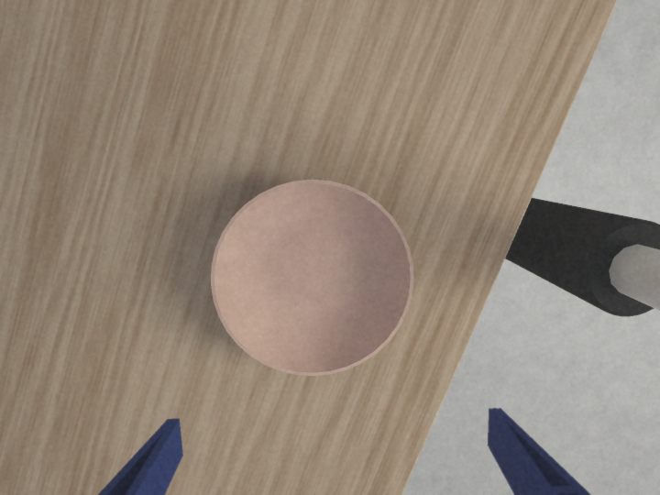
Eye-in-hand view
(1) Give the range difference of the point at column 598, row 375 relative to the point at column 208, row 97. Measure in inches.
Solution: 41.0 inches
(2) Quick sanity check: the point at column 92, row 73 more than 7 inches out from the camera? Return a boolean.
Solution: true
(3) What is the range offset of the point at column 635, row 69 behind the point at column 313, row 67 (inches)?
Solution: 34.1 inches
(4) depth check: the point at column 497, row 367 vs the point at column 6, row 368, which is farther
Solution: the point at column 497, row 367
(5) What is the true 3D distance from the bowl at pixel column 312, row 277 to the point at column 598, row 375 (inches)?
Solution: 53.6 inches
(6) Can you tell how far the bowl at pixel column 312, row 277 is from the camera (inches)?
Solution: 16.6 inches
